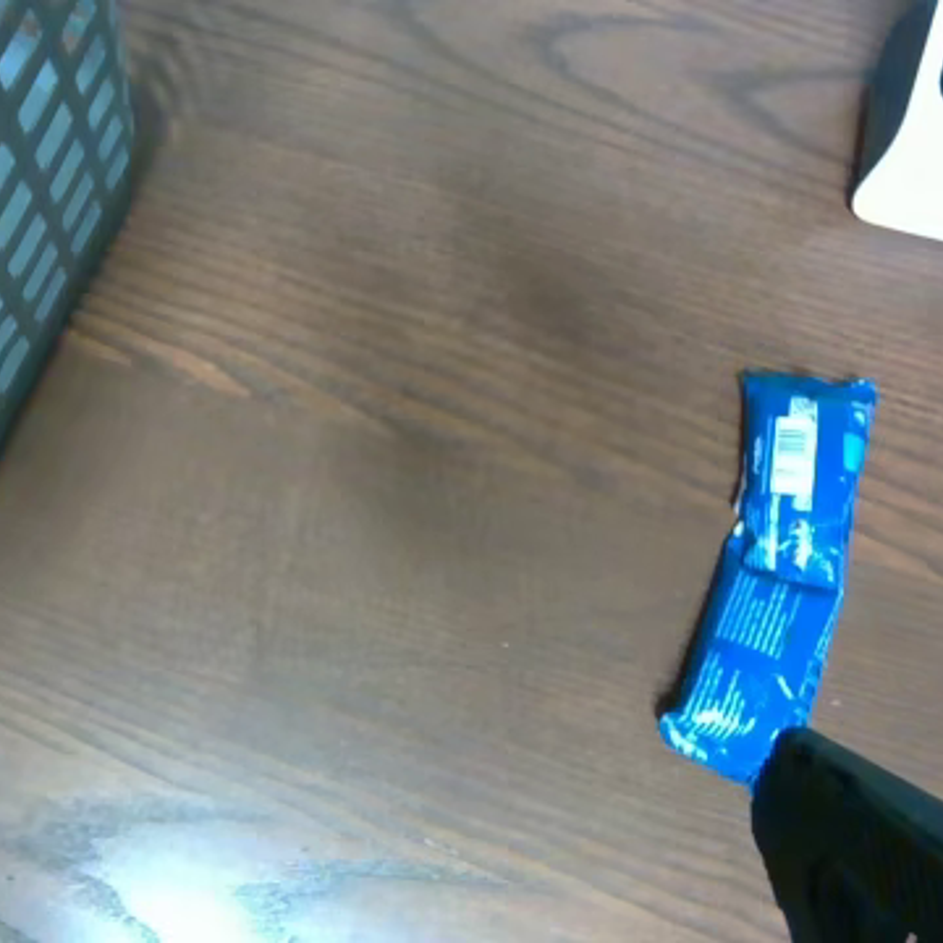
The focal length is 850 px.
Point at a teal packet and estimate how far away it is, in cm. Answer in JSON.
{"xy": [779, 580], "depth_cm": 37.6}
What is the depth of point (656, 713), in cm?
38.3
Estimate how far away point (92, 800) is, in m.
0.373
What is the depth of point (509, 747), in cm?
37.9
